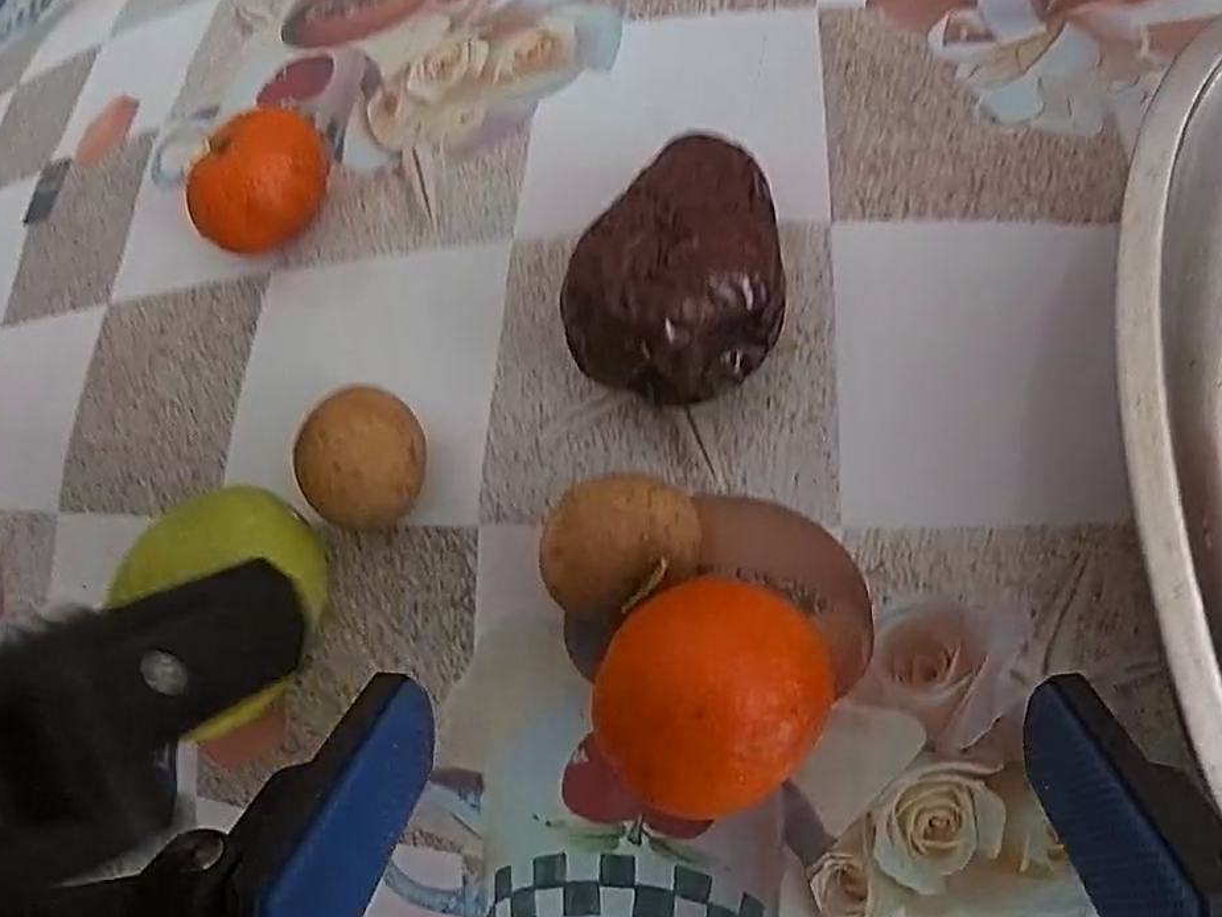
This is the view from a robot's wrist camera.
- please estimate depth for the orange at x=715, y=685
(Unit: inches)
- 4 inches or so.
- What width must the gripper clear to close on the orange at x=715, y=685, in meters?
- That'd be about 0.03 meters.
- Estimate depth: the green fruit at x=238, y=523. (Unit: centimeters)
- 12 centimeters from the camera.
